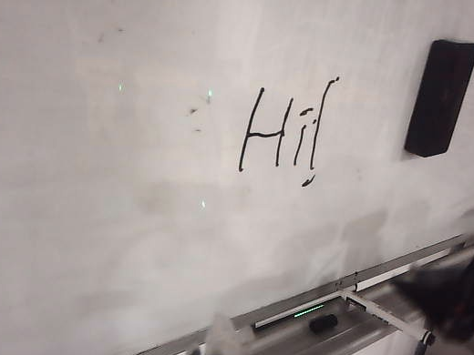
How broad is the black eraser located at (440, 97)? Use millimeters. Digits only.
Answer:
53
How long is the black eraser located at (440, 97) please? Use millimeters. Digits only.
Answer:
127
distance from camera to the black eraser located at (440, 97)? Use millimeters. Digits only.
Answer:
457
